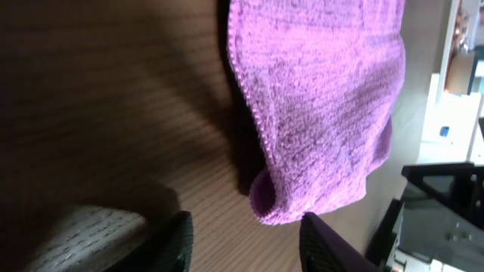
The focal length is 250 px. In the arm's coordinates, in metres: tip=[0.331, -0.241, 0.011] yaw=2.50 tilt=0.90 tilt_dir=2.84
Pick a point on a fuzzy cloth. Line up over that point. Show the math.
Fuzzy cloth: at (316, 49)
Going straight down, the gripper lands at: (204, 206)
Offset right in the picture ≈ 0.085 m
Offset up in the picture ≈ 0.076 m
Picture right, in the arm's axes = (cos(yaw), sin(yaw)) = (cos(2.50), sin(2.50)) = (-0.801, 0.598)
Picture up, in the arm's axes = (-sin(yaw), cos(yaw)) = (-0.598, -0.801)
Move = offset right · picture right + offset up · picture up = 0.085 · (-0.801, 0.598) + 0.076 · (-0.598, -0.801) = (-0.114, -0.010) m
Goal = tip + move = (0.331, -0.241) + (-0.114, -0.010) = (0.217, -0.251) m
Length of the move = √((-0.114)² + (-0.010)²) = 0.114 m
Lined up already (within 0.02 m)? 0.114 ≥ 0.02, so no
